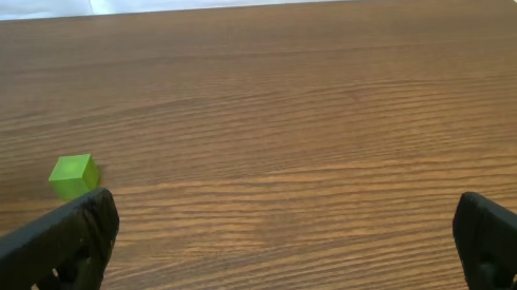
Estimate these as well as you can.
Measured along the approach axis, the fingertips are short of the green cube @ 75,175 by 147mm.
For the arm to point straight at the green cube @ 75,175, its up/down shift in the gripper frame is 115mm down.
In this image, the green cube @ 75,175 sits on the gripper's left.
